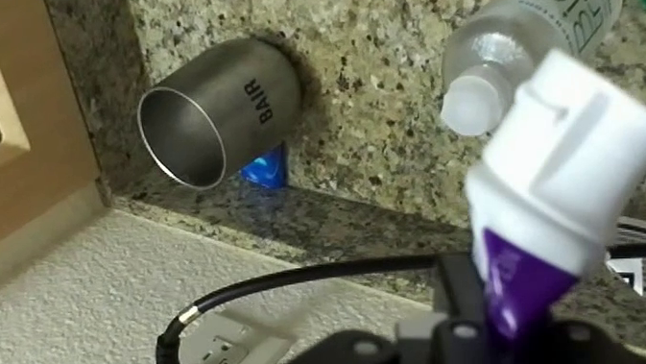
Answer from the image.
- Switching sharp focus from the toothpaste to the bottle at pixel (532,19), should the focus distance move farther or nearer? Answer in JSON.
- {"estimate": "farther"}
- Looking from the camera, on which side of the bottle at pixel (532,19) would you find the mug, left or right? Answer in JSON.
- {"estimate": "left"}
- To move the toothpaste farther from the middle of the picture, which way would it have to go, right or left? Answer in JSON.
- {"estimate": "right"}
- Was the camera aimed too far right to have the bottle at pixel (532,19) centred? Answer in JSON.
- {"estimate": "no"}
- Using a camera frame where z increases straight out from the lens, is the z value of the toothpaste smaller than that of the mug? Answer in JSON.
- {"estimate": "yes"}
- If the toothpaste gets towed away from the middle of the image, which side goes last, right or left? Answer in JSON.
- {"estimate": "left"}
